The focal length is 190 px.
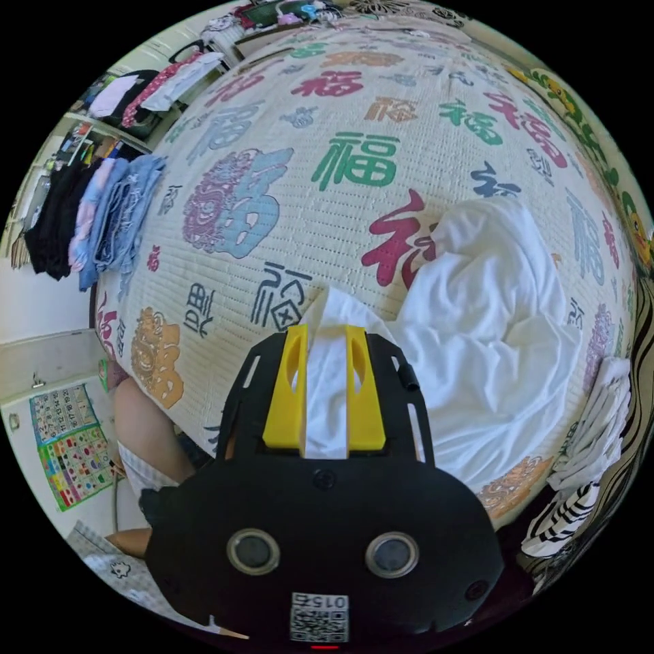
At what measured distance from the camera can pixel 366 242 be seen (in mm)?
157

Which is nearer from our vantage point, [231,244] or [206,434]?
[231,244]

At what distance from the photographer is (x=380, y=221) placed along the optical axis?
152 mm

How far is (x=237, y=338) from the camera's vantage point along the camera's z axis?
7.68 inches

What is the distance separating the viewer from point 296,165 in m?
0.162

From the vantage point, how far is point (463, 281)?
13.4 cm

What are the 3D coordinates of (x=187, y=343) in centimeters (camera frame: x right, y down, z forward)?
(-18.6, 1.3, 21.5)

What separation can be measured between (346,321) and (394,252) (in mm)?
74

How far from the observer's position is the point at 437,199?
0.451ft

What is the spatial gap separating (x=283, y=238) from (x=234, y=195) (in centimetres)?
10.0

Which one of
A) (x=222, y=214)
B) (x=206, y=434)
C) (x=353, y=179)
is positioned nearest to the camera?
(x=353, y=179)

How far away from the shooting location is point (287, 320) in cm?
18.0

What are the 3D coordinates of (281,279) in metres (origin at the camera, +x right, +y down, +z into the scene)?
(-0.044, -0.051, 0.177)

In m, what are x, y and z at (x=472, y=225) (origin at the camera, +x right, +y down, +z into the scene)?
(0.130, -0.096, 0.126)

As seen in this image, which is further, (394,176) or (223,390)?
(223,390)

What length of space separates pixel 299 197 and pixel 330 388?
0.622ft

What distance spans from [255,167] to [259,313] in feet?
0.598

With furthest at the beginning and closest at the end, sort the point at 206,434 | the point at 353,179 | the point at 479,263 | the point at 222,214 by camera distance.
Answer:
the point at 206,434, the point at 222,214, the point at 353,179, the point at 479,263

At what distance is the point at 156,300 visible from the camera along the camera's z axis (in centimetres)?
22.6

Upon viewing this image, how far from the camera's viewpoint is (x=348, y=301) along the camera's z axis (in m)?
0.161

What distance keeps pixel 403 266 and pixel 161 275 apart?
1.084 feet

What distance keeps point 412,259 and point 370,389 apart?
5.00 inches

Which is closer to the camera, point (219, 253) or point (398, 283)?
point (398, 283)
